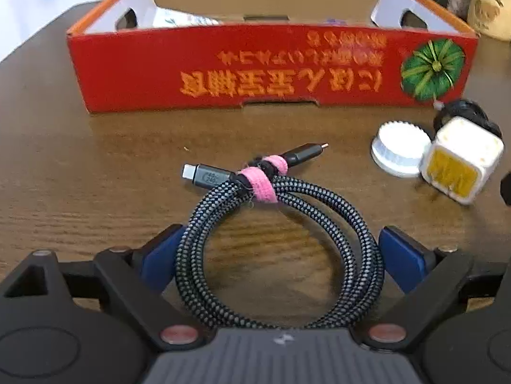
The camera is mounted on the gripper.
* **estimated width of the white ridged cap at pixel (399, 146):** 3.4 cm.
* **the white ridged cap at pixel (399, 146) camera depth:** 21.9 cm.
